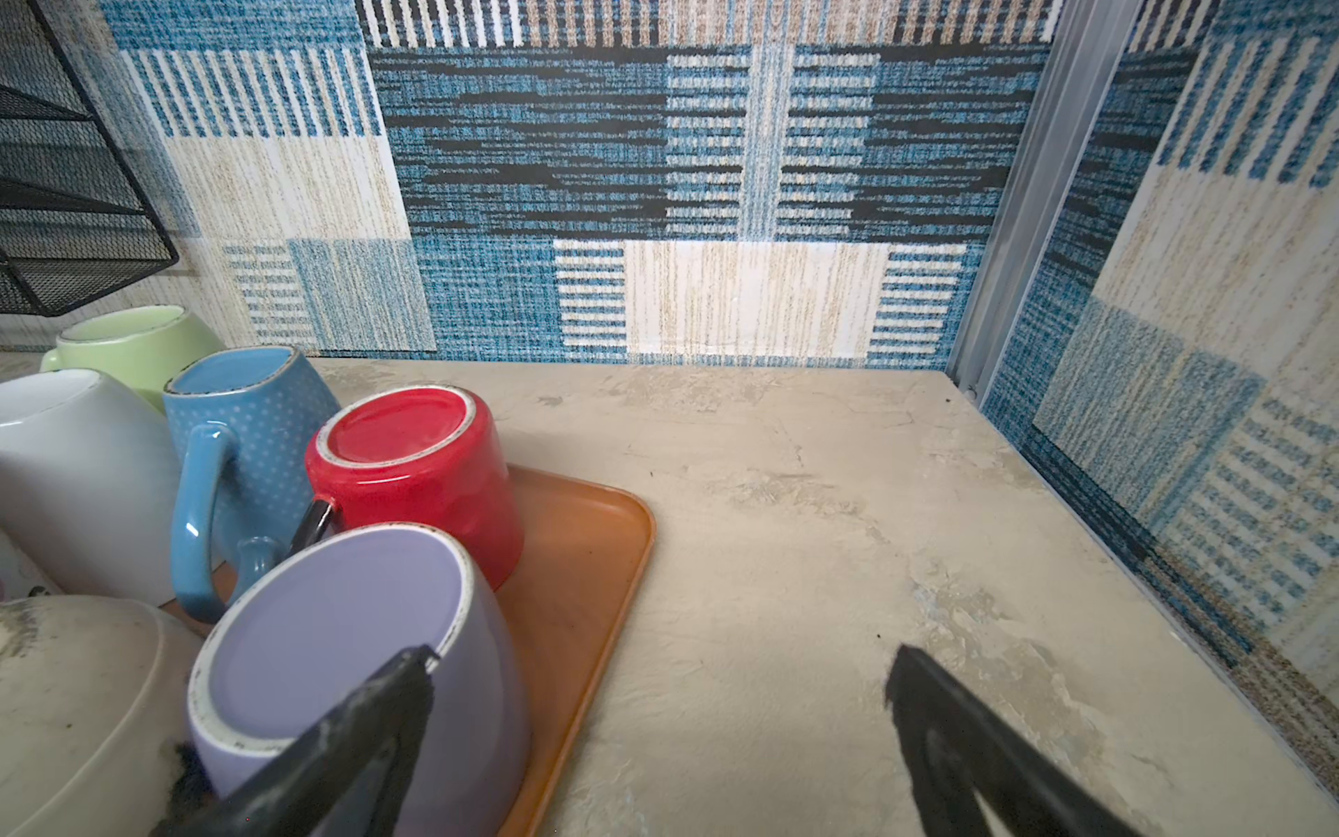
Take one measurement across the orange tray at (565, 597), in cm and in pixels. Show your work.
True size ≈ 16.2 cm
Opposite edges: (551, 799), (584, 481)
Size in pixels = sqrt((584 - 551)^2 + (799 - 481)^2) = 320 px
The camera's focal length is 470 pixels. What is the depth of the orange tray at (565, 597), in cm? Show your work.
Depth = focal length * true size / size in pixels = 470 * 16.2 / 320 = 23.8 cm
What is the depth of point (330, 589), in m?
0.166
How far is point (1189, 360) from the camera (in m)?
0.290
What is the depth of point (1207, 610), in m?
0.277
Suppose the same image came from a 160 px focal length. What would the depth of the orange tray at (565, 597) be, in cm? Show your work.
Depth = focal length * true size / size in pixels = 160 * 16.2 / 320 = 8.1 cm
